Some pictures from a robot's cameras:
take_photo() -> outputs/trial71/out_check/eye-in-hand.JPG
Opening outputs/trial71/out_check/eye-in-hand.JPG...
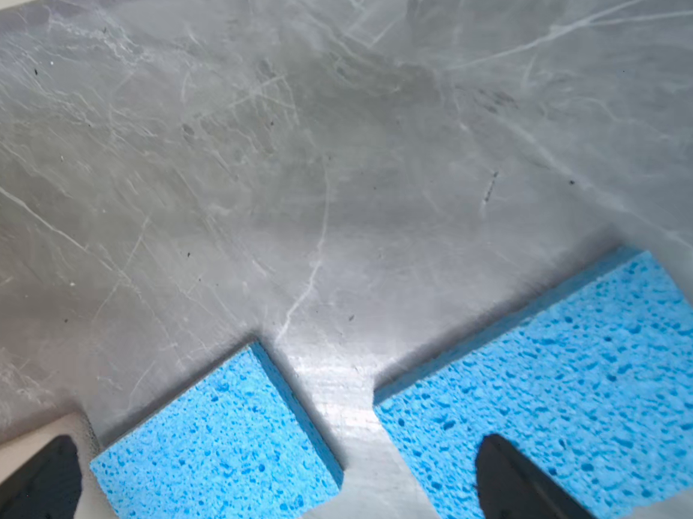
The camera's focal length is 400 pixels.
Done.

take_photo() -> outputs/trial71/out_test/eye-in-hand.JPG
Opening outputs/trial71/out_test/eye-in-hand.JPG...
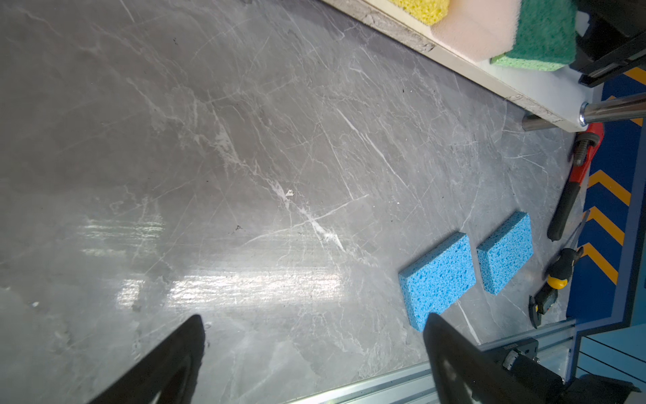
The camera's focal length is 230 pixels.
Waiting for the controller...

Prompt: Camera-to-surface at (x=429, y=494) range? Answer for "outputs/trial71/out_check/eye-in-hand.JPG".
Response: 19.3 cm or so.

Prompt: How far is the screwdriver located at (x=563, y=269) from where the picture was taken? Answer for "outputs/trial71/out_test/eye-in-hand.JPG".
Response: Depth: 43.2 cm.

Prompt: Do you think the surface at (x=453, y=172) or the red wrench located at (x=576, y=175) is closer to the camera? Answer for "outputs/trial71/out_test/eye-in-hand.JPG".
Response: The nearer one is the surface at (x=453, y=172).

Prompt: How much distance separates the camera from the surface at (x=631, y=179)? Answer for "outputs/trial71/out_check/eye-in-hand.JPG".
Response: 18.5 cm.

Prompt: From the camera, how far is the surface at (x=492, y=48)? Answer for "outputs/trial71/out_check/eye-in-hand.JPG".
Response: The surface at (x=492, y=48) sits about 18.4 cm away.

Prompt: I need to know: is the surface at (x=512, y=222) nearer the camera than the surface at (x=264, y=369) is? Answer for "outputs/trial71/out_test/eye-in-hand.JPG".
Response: no

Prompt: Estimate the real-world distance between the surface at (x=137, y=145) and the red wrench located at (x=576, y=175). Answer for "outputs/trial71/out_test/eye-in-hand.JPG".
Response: roughly 70.5 cm

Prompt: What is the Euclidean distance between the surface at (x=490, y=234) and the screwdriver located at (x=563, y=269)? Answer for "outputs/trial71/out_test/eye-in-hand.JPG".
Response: 22.6 cm or so.

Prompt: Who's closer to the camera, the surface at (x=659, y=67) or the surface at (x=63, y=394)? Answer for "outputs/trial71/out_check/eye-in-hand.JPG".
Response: The surface at (x=659, y=67) is nearer the lens.

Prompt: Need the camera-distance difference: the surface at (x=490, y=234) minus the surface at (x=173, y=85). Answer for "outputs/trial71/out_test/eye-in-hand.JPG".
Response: Roughly 19.2 cm.

